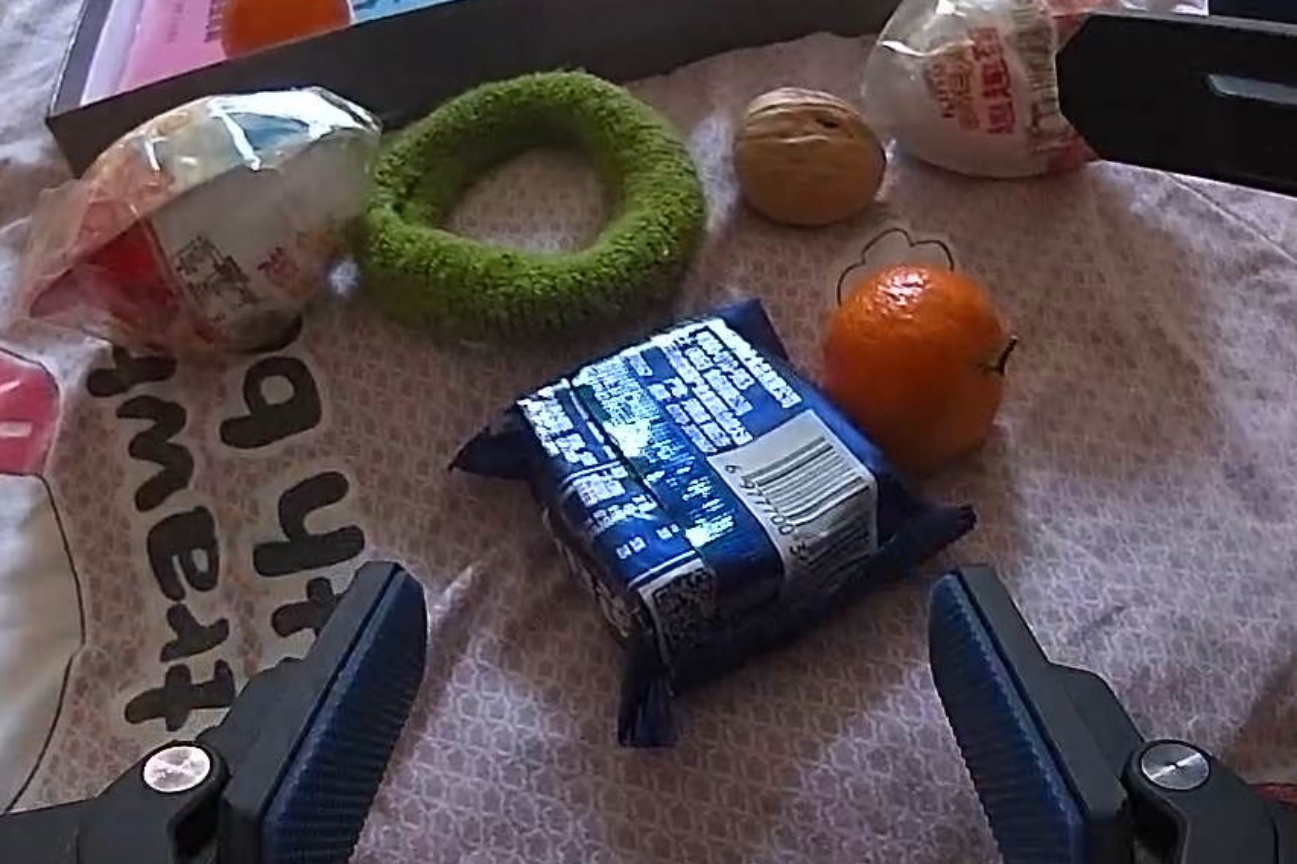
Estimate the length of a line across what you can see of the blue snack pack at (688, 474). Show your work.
Physical size: about 5.8 cm
Endpoints: (605, 357), (800, 633)
Size in the image = sqrt((800 - 605)^2 + (633 - 357)^2) = 338 px
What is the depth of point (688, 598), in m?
0.134
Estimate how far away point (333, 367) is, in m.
0.184
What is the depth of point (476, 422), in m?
0.180
